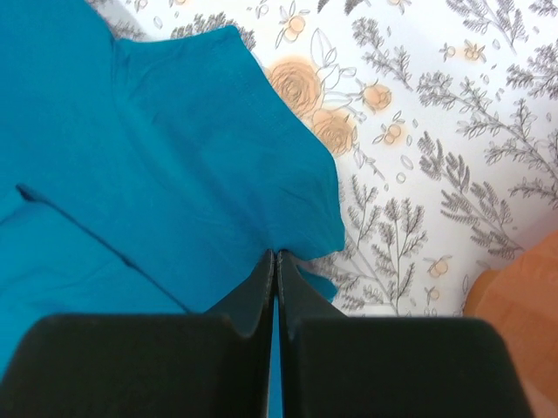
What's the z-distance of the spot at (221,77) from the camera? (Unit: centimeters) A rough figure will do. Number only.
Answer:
23
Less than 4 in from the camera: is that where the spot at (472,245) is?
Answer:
no
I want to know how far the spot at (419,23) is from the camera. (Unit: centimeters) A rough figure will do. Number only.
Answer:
23
